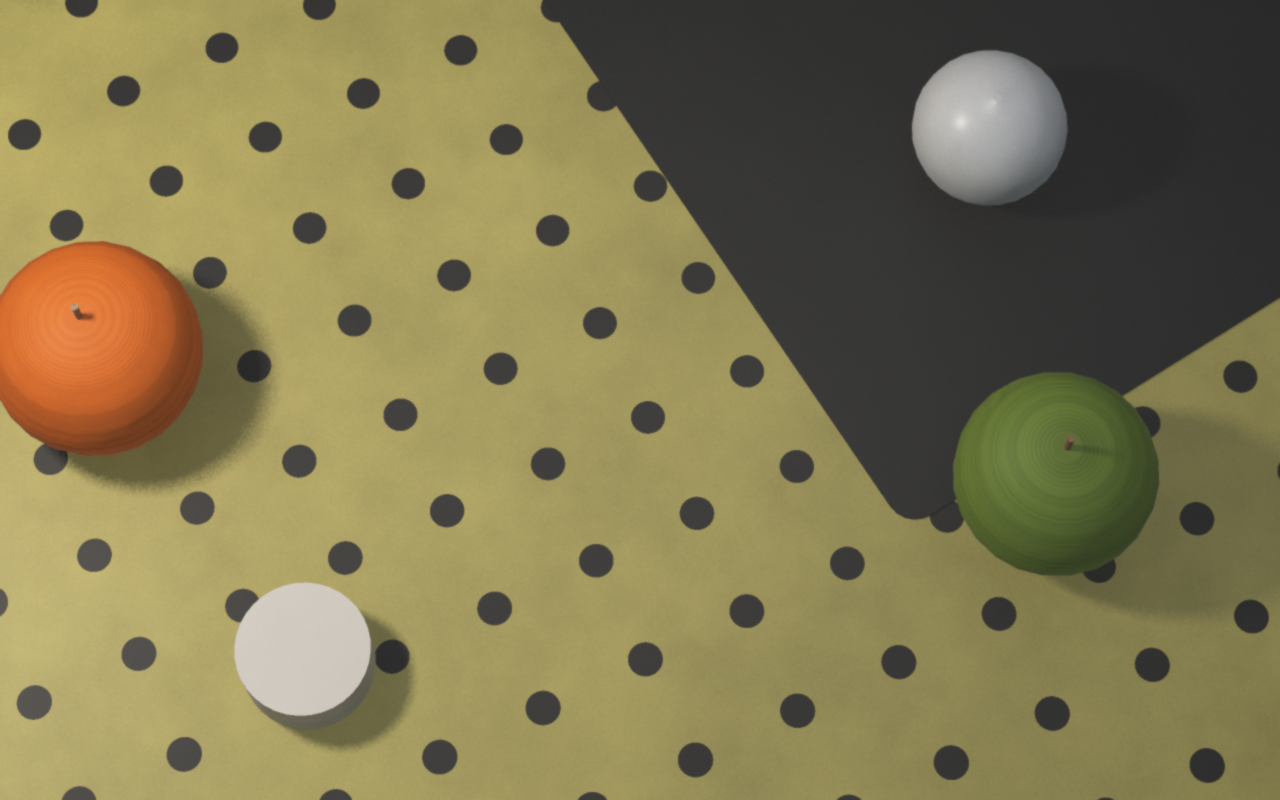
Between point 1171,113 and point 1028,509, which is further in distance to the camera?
point 1171,113

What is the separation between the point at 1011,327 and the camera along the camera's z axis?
121.7 centimetres

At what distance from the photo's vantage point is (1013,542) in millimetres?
1144

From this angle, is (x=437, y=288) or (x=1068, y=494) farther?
(x=437, y=288)

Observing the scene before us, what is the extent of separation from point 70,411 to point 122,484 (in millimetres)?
60

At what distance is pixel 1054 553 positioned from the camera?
114.2cm

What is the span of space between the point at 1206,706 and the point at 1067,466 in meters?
0.111

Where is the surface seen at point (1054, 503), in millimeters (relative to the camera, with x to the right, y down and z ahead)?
(142, 36, 1132)

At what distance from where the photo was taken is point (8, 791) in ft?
3.824

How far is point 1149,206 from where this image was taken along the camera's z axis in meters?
1.232

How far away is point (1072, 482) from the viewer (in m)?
1.132

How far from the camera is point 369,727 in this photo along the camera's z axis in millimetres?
1173

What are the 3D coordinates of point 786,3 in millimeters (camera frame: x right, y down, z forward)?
(56, -151, 1257)

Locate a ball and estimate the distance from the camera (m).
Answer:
(989, 127), 1.182 m

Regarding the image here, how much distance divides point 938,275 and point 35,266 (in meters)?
0.330

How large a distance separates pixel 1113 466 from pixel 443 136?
287mm

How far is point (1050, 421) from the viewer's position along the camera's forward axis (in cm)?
113.8
